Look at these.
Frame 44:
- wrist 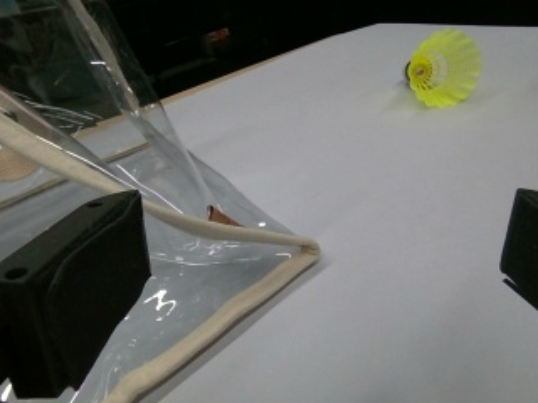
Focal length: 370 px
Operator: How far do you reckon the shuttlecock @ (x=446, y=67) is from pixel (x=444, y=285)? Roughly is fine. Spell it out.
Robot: Twenty-four centimetres
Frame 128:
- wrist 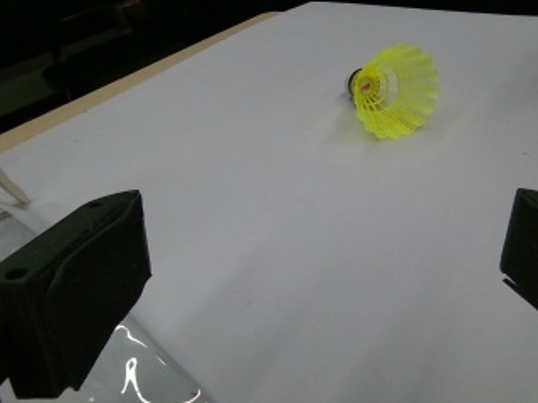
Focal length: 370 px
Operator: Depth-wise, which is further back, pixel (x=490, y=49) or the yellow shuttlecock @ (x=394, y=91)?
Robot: Pixel (x=490, y=49)
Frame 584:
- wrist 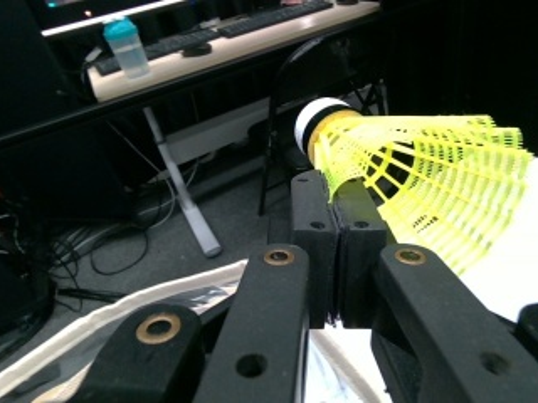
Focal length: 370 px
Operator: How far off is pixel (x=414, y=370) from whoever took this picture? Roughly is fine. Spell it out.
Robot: Seven centimetres
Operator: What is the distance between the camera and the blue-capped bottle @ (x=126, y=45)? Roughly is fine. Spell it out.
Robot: One hundred nine centimetres
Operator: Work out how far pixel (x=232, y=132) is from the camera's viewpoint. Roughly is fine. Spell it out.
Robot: One hundred seventy centimetres
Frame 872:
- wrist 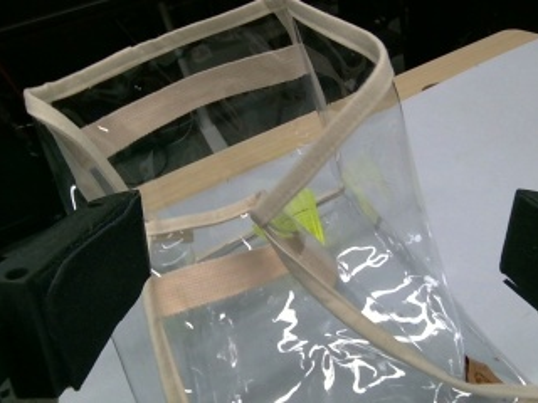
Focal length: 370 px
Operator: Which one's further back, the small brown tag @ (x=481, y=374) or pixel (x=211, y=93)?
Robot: Pixel (x=211, y=93)
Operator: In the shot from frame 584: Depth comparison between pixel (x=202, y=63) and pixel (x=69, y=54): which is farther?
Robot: Pixel (x=69, y=54)
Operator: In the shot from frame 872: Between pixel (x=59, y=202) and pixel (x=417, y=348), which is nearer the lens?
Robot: Pixel (x=417, y=348)
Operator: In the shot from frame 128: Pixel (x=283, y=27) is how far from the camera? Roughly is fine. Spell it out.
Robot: Forty-nine centimetres
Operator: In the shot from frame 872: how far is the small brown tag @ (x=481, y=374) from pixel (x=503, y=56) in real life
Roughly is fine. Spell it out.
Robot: Forty-nine centimetres
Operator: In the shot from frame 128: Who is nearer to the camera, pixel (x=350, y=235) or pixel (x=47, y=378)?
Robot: Pixel (x=47, y=378)
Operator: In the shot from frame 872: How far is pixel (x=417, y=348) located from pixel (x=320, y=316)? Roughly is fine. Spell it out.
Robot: Eight centimetres
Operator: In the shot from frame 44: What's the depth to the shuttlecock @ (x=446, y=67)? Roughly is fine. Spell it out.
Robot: Thirty-two centimetres
